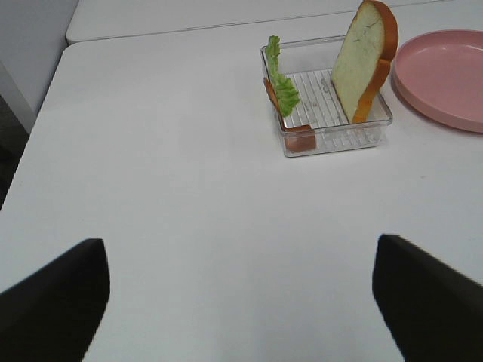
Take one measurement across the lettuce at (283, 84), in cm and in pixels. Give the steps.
Actual size ~ 10.5 cm
Edge pixels: (270, 37), (291, 110)
Apparent size = sqrt((291 - 270)**2 + (110 - 37)**2) = 76 px
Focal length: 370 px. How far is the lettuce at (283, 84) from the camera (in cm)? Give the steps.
Distance = focal length * actual size / apparent size = 370 * 10.5 / 76 = 51.1 cm
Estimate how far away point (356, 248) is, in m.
0.386
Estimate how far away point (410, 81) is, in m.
0.541
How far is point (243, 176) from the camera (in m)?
0.458
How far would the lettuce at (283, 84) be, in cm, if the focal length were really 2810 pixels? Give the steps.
Distance = focal length * actual size / apparent size = 2810 * 10.5 / 76 = 388.2 cm
